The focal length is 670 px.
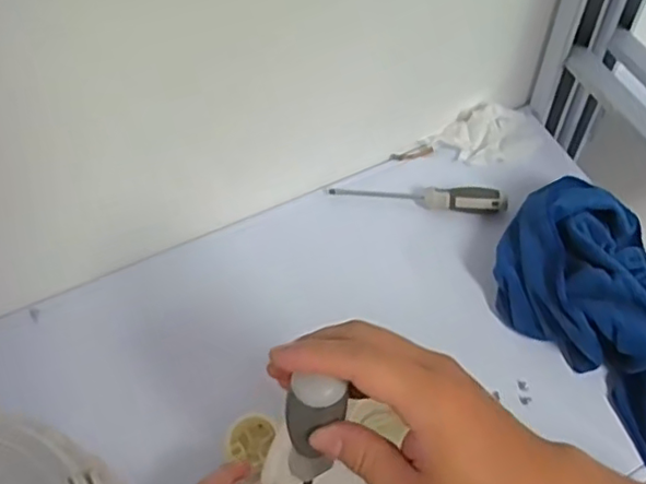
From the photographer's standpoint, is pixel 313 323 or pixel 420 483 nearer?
pixel 420 483

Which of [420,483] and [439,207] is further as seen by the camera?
[439,207]

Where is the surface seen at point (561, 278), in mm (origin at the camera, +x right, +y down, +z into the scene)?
(215, 33, 583)

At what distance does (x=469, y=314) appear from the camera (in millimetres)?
640

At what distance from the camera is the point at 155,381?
2.089 ft

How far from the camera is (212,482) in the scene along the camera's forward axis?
49.6cm

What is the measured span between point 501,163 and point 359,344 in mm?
459

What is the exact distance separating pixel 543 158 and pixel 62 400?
1.752 ft

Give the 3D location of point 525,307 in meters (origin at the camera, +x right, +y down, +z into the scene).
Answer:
(0.190, 0.061, 0.612)

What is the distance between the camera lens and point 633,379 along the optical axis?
0.587 meters

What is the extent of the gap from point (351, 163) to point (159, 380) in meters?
0.327

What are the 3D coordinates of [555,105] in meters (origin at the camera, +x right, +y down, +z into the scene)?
(0.285, -0.167, 0.781)

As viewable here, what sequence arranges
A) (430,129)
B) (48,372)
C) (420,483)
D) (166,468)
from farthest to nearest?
(430,129) → (48,372) → (166,468) → (420,483)

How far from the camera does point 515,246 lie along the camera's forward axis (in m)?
0.623

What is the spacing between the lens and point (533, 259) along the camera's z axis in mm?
606

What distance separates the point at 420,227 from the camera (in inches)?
27.33

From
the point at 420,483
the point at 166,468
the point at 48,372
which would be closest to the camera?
the point at 420,483

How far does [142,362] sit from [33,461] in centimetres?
25.0

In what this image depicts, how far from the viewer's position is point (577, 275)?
59.9 cm

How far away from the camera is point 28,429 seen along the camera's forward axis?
0.418 m

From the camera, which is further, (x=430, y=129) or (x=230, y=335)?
(x=430, y=129)

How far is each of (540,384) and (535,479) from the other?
305 mm

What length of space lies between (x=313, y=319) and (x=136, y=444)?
183mm
